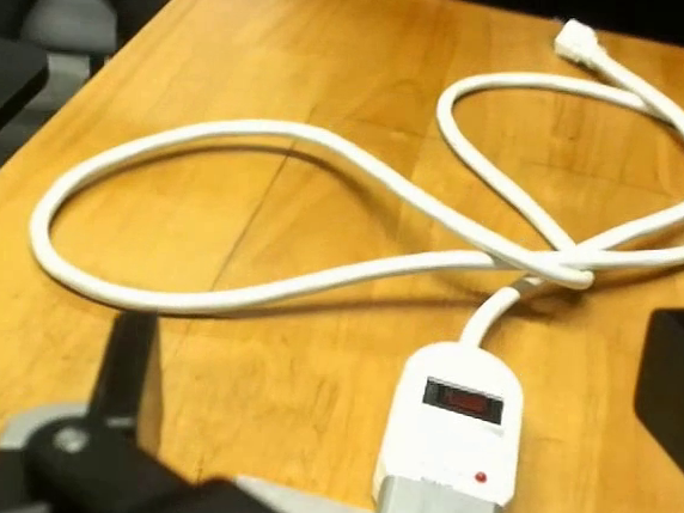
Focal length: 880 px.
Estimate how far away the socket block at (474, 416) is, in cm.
34.5
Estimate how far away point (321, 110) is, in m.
0.57
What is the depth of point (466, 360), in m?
0.36
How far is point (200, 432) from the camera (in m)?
0.37
